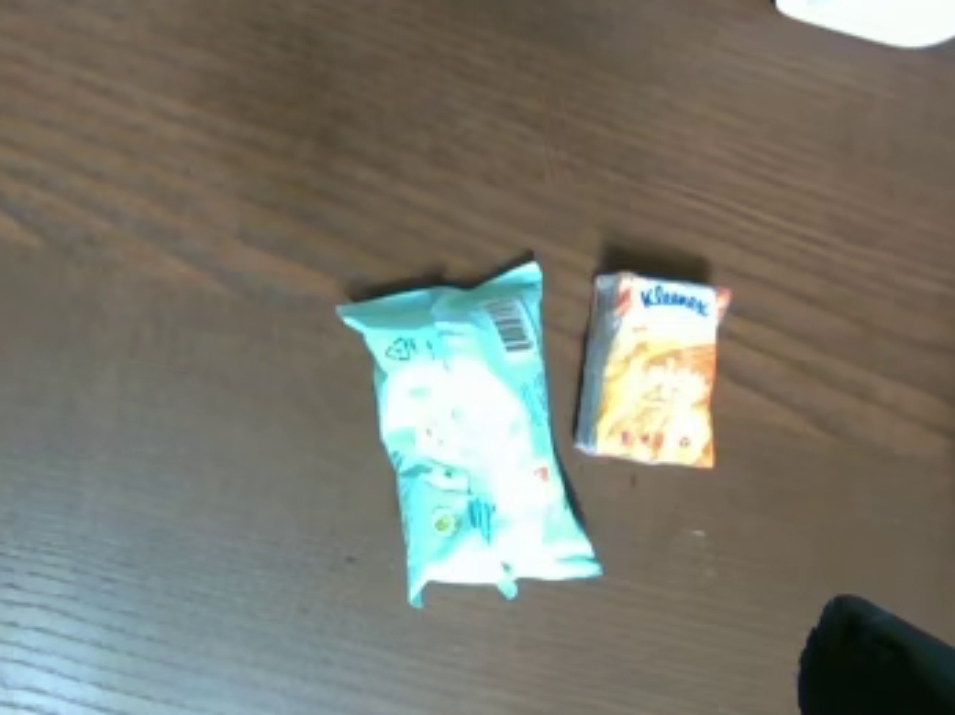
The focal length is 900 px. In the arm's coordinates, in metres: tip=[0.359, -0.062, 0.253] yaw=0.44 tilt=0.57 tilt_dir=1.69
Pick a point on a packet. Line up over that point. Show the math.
Packet: at (645, 422)
Going straight down, the gripper lands at: (236, 469)
Gap right in the image ≈ 0.155 m
Gap up in the image ≈ 0.021 m
Image right, in the arm's axes = (cos(yaw), sin(yaw)) = (cos(0.44), sin(0.44)) = (0.905, 0.426)
Image up, in the arm's axes = (-sin(yaw), cos(yaw)) = (-0.426, 0.905)
Move = gap right × image right + gap up × image up = 0.155 × (0.905, 0.426) + 0.021 × (-0.426, 0.905) = (0.131, 0.085) m
Target = tip + move = (0.359, -0.062) + (0.131, 0.085) = (0.490, 0.023) m
Distance to move = √(0.131² + 0.085²) = 0.156 m
Already lined up (within 0.02 m)? 0.156 ≥ 0.02, so no
